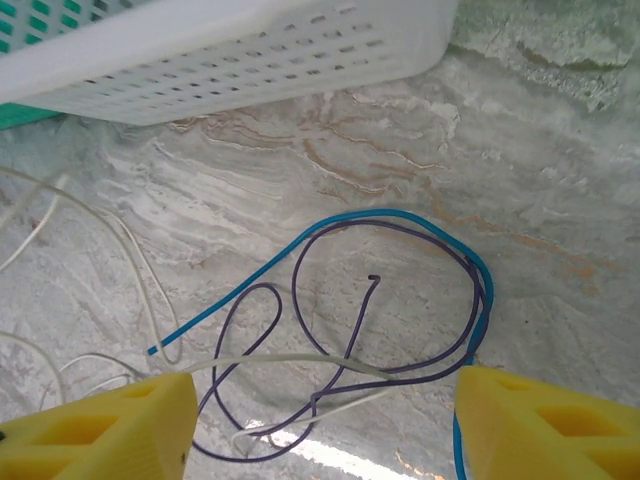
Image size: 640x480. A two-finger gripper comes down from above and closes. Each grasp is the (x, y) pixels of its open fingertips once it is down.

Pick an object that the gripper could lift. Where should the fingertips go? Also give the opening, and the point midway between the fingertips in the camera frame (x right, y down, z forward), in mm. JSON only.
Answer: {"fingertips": [[224, 280], [249, 323]], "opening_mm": 27, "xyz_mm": [-43, 30, 196]}

